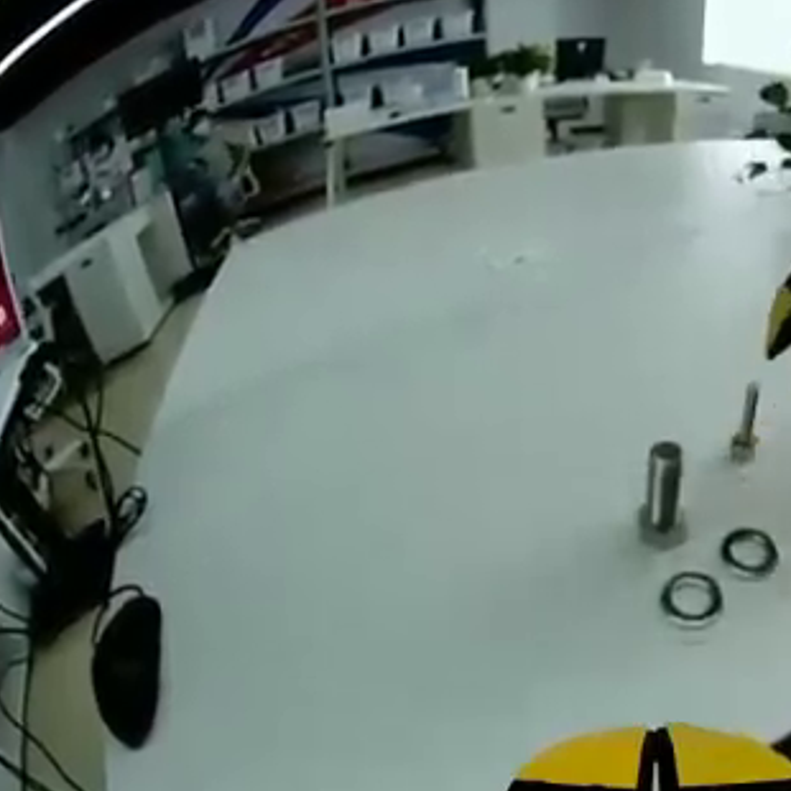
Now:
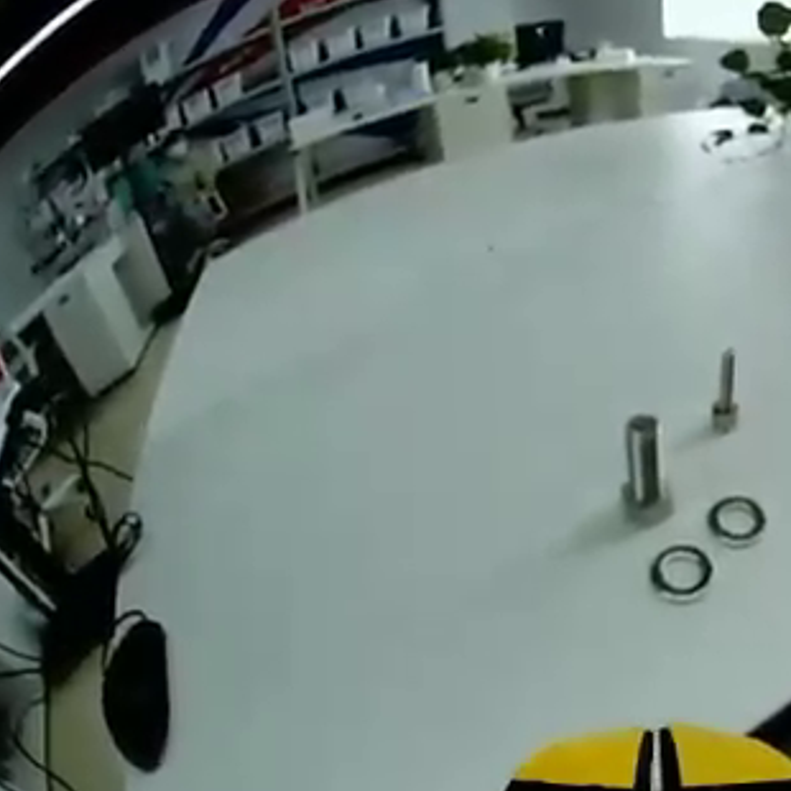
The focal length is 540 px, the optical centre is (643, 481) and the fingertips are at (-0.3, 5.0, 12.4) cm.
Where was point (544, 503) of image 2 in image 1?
[558, 520]
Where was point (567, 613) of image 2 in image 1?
[575, 630]
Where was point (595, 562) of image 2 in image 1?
[605, 582]
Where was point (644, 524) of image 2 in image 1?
[657, 548]
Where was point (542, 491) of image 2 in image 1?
[556, 507]
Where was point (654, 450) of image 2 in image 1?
[676, 477]
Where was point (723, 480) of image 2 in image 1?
[738, 511]
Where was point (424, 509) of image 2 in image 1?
[436, 514]
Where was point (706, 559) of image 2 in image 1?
[716, 587]
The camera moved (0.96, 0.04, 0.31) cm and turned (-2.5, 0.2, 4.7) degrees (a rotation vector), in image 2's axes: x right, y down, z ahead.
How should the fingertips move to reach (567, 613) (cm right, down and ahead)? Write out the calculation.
In image 1: (575, 630)
Lens distortion: small
Corrected for the turn = (575, 630) rotated by (2.5, -0.2, -4.7) degrees = (585, 610)
Shift in x = 585 - 567 = 18 px
Pixels from centre = 585 - 643 = -58 px
Depth = (focal length * move right - pixels from centre * move ahead) / shift = (540 * 0.96 - (-58) * 0.31) / 18 = (518.4 - (-17.98)) / 18 = 536.38 / 18 = 29.8 cm
Right of the camera ≈ -4.3 cm
Down from the camera ≈ 7.5 cm
From the fingertips = (right, down, depth) - fingertips = (-4.3, 7.5, 29.8) - (-0.3, 5.0, 12.4) = (-4.0, 2.5, 17.4) cm
If I closed now, would that point be between the fingertips? no
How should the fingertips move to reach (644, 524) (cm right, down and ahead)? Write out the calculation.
In image 1: (657, 548)
Lens distortion: small
Corrected for the turn = (657, 548) rotated by (2.5, -0.2, -4.7) degrees = (660, 523)
Shift in x = 660 - 644 = 16 px
Pixels from centre = 660 - 643 = 17 px
Depth = (focal length * move right - pixels from centre * move ahead) / shift = (540 * 0.96 - 17 * 0.31) / 16 = (518.4 - 5.27) / 16 = 513.13 / 16 = 32.1 cm
Right of the camera = (x - centre x) * depth / focal length = (644 - 643) * 32.1 / 540 = 0.1 cm
Down from the camera = (y - centre y) * depth / focal length = (524 - 481) * 32.1 / 540 = 2.6 cm
From the fingertips = (right, down, depth) - fingertips = (0.1, 2.6, 32.1) - (-0.3, 5.0, 12.4) = (0.4, -2.4, 19.7) cm
If I closed now, would that point be between the fingertips? no
